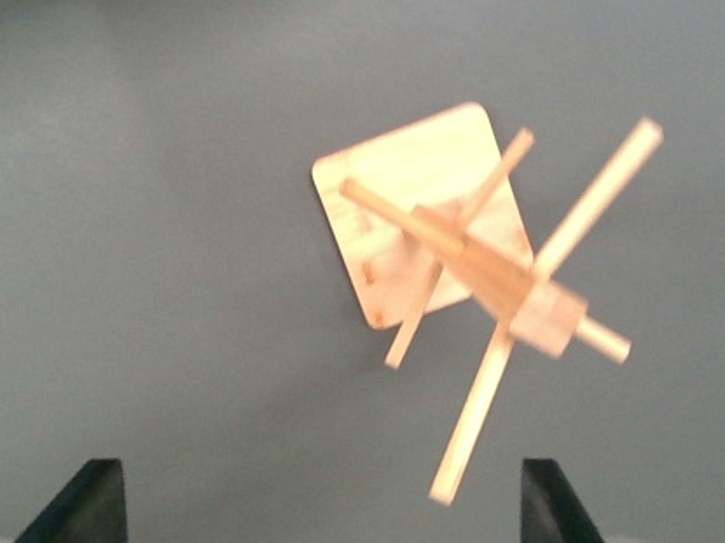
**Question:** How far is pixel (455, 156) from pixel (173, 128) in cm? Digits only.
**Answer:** 24.6

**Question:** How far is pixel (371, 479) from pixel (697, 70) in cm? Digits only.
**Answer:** 48.4

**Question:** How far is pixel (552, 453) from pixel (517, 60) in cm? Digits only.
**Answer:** 37.2

